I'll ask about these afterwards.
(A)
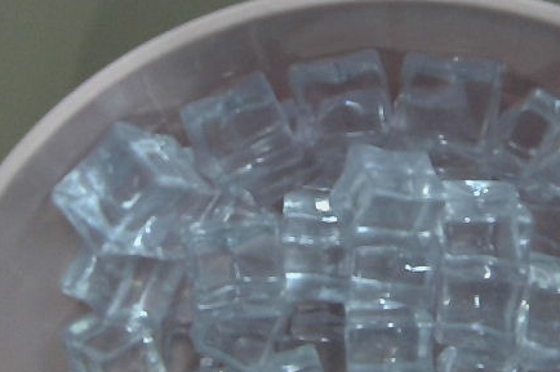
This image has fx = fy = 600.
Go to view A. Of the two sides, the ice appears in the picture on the left.
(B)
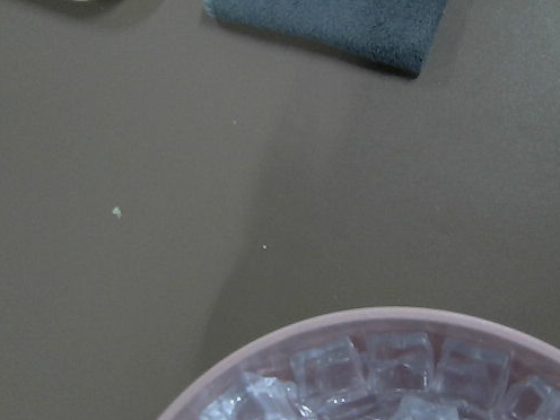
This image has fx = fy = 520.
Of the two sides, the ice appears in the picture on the right.
